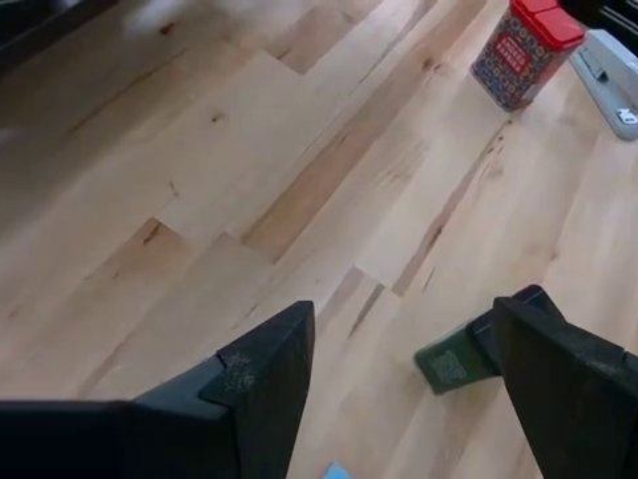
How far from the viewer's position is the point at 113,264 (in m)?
0.286

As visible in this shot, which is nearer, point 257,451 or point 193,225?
point 257,451

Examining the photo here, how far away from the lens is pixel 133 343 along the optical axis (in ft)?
0.877

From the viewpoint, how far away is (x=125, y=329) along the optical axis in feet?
0.886

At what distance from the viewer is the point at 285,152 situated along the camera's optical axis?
34.6 centimetres

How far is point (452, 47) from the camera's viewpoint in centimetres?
44.1

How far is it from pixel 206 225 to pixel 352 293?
112 millimetres

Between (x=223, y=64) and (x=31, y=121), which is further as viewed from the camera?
(x=223, y=64)

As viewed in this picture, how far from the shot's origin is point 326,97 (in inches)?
14.90

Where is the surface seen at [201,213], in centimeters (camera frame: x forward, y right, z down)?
(31.1, -8.2, -1.8)

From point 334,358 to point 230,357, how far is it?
0.708 ft

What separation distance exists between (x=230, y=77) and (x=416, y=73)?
176 mm

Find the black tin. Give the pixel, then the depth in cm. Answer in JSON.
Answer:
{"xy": [453, 362], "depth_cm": 24.2}

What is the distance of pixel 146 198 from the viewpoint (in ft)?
1.015

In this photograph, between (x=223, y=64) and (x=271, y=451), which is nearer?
(x=271, y=451)

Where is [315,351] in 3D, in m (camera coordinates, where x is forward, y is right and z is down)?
(0.281, -0.002, 0.073)

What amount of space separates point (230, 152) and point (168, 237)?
82 mm

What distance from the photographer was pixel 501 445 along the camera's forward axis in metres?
0.273
